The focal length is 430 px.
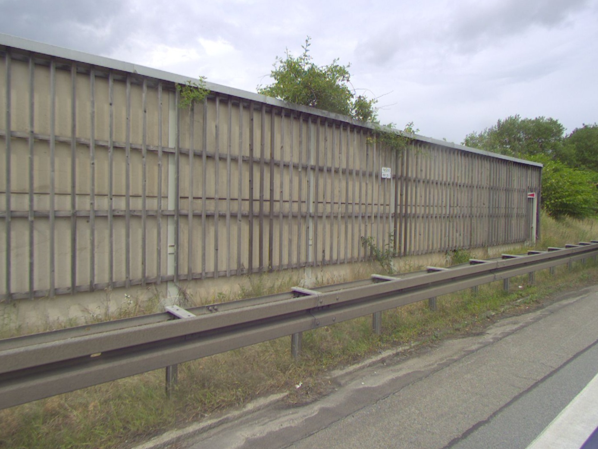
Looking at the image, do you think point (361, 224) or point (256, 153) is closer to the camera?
point (256, 153)

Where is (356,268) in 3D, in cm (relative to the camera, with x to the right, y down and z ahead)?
(105, 77, 801)

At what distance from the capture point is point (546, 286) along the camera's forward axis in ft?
27.6

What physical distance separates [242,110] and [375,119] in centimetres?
423

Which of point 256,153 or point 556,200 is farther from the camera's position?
point 556,200

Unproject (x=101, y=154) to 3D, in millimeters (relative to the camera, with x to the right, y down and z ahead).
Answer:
(-2248, -758, 4709)

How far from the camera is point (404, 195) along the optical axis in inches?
353

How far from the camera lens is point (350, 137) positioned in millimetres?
7830

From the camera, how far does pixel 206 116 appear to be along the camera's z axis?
18.2ft

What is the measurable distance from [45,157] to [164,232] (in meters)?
1.59

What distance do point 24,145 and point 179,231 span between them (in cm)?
192

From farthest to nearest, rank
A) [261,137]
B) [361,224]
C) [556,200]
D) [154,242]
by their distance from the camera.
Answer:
1. [556,200]
2. [361,224]
3. [261,137]
4. [154,242]

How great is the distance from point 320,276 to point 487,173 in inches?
276

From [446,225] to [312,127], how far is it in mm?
5011

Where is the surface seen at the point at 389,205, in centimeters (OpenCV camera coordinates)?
(181, -38, 874)

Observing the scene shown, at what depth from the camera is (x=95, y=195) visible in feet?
15.4

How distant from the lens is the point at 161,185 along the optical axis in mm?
5168

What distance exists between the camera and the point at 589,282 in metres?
9.43

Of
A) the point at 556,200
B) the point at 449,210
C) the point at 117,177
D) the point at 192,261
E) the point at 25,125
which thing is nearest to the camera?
the point at 25,125

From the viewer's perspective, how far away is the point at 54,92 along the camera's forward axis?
4.26 metres

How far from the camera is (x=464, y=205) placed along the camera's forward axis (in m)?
11.2

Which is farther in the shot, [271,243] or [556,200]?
[556,200]

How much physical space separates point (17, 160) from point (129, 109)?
127cm
